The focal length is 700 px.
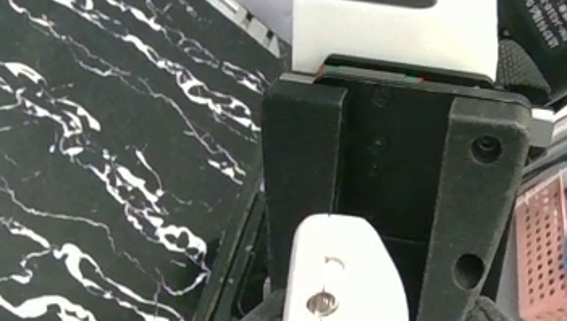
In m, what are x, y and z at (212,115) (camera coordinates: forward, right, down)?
(0.666, -0.062, -0.040)

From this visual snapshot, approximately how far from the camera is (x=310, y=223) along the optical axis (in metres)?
0.133

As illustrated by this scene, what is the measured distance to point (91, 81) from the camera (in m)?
0.596

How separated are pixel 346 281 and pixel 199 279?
1.488ft

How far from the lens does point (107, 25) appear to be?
2.092 feet

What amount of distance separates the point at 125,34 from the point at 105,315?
262mm

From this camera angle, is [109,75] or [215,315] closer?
[215,315]

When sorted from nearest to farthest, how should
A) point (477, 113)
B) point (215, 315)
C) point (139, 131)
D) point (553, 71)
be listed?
1. point (477, 113)
2. point (553, 71)
3. point (215, 315)
4. point (139, 131)

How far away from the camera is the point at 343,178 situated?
200 mm

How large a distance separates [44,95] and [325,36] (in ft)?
1.347

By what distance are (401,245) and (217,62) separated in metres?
0.525

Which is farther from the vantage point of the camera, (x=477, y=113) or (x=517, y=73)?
(x=517, y=73)

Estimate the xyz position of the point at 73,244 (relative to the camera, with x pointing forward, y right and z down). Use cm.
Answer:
(51.2, -14.4, 6.0)

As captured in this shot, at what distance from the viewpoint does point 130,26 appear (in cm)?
65.6

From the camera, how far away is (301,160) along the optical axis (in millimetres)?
189

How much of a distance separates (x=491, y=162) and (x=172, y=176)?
44.7 centimetres

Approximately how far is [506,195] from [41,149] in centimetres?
42.7

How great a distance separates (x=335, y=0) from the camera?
0.191 metres

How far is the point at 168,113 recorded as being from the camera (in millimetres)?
631

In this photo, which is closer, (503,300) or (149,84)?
(149,84)

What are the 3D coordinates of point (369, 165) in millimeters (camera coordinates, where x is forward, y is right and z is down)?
(198, 25, 2)

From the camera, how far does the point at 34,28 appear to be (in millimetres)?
588

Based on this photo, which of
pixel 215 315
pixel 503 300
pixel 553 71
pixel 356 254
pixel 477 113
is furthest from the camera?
pixel 503 300
